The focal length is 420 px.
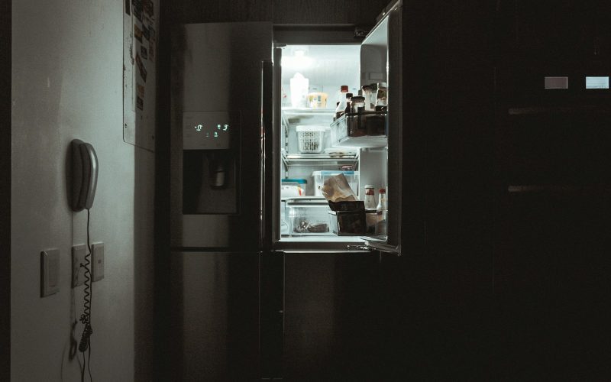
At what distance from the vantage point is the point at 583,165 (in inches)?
62.0

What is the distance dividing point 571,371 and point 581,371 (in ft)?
0.12

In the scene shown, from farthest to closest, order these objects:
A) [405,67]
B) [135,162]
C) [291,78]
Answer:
1. [291,78]
2. [135,162]
3. [405,67]

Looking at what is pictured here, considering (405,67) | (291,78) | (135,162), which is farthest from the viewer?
(291,78)

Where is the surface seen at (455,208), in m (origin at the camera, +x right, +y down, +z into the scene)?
(0.53, 0.06, 1.48)

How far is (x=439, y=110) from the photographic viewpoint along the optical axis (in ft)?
4.92

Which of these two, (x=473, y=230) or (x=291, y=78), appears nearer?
(x=473, y=230)

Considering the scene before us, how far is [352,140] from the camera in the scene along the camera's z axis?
1.89m

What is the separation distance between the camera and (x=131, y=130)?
5.41 feet

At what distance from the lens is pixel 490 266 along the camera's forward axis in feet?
4.98

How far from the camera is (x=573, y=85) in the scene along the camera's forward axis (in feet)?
5.17

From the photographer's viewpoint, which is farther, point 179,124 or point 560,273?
point 179,124

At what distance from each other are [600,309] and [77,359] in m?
1.79

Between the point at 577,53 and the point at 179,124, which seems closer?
the point at 577,53

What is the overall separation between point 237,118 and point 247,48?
32 cm

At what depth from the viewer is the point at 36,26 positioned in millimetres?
1049

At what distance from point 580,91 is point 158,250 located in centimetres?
188

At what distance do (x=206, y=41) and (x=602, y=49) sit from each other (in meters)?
1.60

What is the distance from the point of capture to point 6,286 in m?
0.95

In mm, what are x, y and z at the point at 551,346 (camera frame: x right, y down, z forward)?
(904, 572, 1538)

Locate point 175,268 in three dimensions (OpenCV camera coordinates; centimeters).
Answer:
(-59, 35, 189)

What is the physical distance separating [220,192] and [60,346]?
0.92 metres

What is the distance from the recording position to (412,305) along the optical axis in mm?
1436
